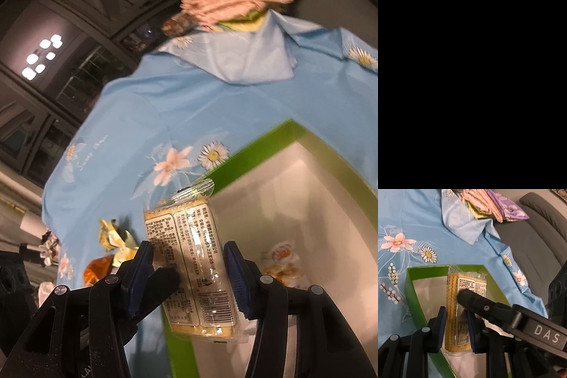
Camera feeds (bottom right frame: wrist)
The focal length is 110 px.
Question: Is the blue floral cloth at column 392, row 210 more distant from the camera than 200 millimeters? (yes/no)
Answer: Yes

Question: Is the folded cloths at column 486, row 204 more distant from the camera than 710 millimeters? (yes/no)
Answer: No

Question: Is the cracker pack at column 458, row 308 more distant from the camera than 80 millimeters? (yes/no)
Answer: Yes

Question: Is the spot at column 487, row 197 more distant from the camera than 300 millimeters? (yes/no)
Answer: Yes

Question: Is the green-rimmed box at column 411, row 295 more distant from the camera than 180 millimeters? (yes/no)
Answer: No

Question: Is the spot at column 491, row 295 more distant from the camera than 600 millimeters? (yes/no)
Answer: No

